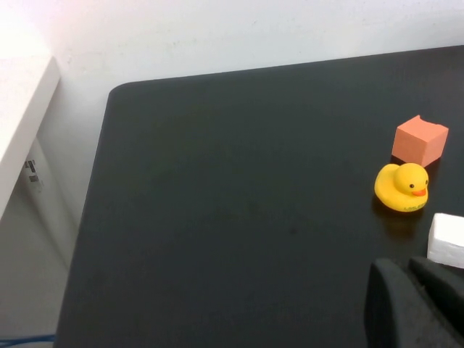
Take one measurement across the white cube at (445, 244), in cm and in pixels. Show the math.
Physical span ≈ 4.5 cm
Edge pixels: (445, 214), (445, 264)
Span in pixels = 264 - 214 = 50 px
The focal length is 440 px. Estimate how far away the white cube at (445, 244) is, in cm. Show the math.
Distance = focal length · physical span / span in pixels = 440 · 4.5 / 50 = 39.6 cm
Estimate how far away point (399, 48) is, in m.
0.724
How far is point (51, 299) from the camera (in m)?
1.070
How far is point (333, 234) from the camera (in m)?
0.421
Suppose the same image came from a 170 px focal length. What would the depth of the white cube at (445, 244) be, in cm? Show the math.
Distance = focal length · physical span / span in pixels = 170 · 4.5 / 50 = 15.3 cm
